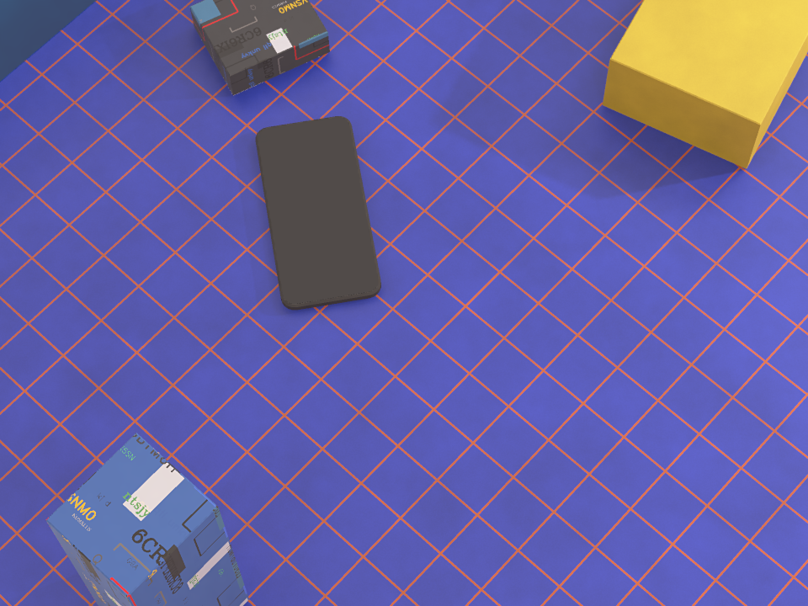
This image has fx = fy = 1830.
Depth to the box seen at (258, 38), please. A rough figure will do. Roughly 1.4 m from the viewpoint.
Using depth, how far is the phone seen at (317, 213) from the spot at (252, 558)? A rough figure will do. About 0.3 m apart.
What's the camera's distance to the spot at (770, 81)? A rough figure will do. The spot at (770, 81) sits about 1.3 m away.
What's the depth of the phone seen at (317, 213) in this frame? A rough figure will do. It's roughly 1.3 m from the lens.
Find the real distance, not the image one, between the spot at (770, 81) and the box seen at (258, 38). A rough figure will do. They're about 0.4 m apart.
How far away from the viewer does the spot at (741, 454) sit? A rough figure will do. It's about 1.3 m away.
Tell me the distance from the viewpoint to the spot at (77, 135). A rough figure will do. The depth is 1.4 m.
